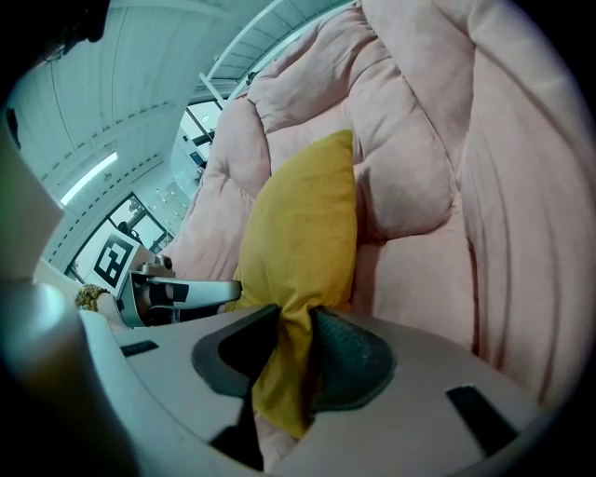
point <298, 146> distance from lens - 29 cm.
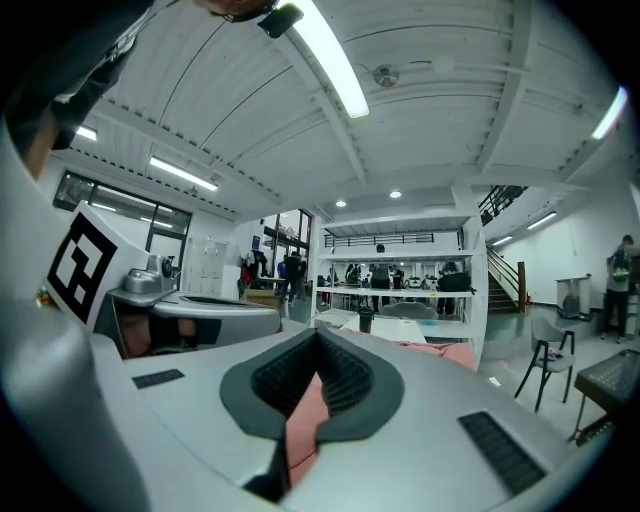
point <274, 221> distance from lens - 557 cm.
